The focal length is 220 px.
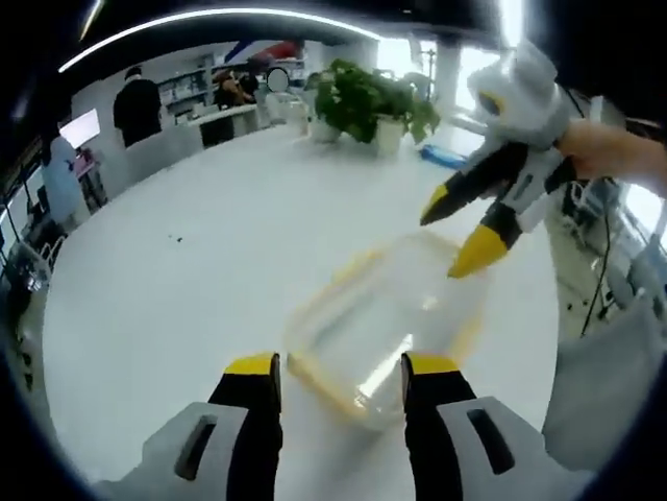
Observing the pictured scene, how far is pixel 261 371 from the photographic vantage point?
84 millimetres

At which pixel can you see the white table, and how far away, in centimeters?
(189, 282), 24.9 centimeters

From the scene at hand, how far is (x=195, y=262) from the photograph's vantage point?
27.6 cm

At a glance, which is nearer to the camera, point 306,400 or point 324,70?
point 306,400

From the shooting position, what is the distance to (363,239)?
320 millimetres

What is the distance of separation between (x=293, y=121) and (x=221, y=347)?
2.690 feet

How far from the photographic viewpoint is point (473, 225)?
360 mm

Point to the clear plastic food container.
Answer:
(388, 321)

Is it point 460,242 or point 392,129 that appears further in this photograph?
point 392,129

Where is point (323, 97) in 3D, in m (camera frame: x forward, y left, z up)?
(0.500, 0.045, 0.418)

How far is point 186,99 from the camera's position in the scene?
2.547 meters

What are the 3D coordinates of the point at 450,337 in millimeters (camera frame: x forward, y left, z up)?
(206, -120, -94)

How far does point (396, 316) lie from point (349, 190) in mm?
282

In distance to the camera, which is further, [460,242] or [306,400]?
[460,242]

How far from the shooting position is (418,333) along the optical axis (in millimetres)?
212

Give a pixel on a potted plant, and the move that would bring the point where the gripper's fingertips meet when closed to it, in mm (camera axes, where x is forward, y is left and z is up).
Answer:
(366,102), offset (348, -69, 428)

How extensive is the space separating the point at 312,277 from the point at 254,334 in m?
0.098

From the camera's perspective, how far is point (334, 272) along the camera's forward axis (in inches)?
10.74

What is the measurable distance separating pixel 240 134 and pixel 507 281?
337.4 centimetres

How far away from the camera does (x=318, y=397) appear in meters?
0.164
